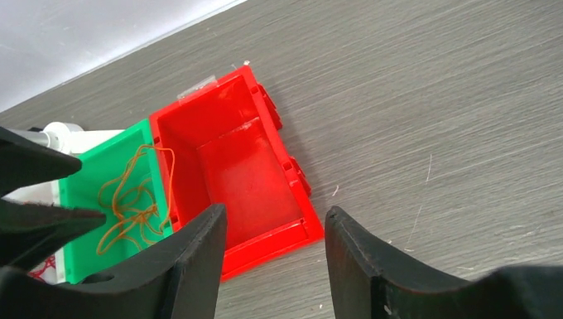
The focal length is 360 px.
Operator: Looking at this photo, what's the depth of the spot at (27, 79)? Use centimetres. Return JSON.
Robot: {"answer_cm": 57.5}
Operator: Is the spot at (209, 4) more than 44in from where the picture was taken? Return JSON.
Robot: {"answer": false}
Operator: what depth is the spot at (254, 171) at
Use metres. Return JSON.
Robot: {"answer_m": 0.402}
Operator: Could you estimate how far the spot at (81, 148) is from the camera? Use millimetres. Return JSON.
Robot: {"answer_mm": 471}
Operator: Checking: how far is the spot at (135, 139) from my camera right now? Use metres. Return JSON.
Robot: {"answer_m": 0.386}
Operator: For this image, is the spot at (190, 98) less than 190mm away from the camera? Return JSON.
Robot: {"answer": false}
